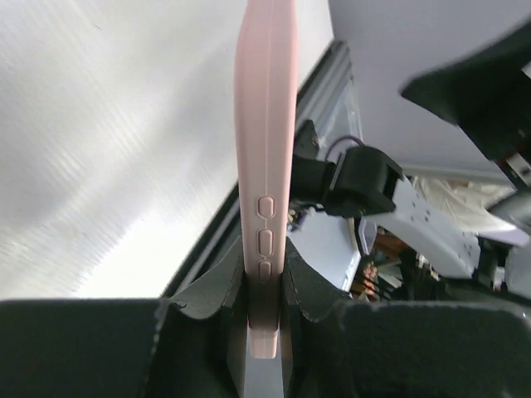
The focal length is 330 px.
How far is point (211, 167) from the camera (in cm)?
34.0
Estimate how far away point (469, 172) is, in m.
0.69
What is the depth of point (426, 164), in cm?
73.8
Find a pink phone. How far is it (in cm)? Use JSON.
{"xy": [264, 124], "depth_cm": 6.8}
